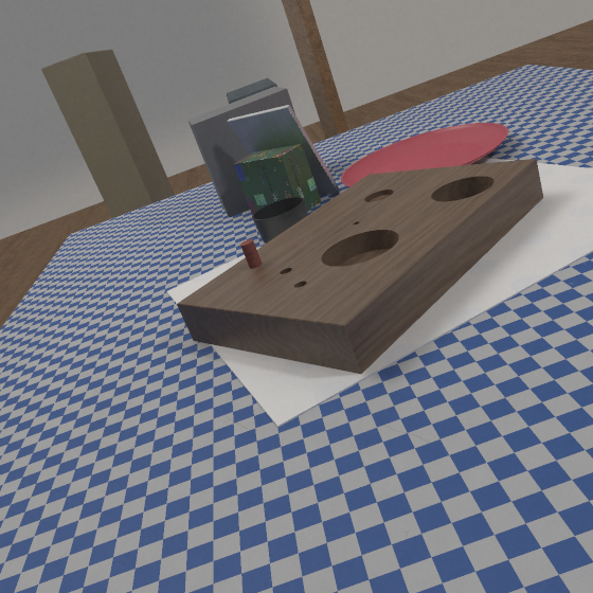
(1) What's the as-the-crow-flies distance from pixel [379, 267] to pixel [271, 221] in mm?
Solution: roughly 197 mm
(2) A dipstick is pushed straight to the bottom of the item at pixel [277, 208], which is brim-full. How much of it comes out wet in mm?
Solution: roughly 19 mm
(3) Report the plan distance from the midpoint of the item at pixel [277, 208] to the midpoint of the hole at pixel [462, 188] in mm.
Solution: roughly 179 mm
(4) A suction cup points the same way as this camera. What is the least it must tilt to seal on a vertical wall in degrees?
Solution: roughly 23 deg
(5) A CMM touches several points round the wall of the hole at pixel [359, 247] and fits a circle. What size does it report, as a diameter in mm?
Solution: roughly 49 mm
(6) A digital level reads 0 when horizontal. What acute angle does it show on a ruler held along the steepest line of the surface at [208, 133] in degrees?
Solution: roughly 90 deg
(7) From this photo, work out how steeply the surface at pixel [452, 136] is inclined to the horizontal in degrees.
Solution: roughly 21 deg
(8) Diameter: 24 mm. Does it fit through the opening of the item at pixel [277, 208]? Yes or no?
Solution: yes
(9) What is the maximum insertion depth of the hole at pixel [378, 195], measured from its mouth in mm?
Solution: roughly 4 mm
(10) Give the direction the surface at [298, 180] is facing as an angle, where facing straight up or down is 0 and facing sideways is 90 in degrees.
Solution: roughly 90 deg
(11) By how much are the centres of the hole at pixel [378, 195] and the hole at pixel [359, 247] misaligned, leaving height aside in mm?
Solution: roughly 93 mm
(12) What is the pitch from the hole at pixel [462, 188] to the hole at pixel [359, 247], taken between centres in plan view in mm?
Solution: roughly 88 mm
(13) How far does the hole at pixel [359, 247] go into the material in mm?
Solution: roughly 14 mm
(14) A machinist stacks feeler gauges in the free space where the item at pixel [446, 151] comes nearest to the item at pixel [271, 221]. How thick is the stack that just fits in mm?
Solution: roughly 47 mm
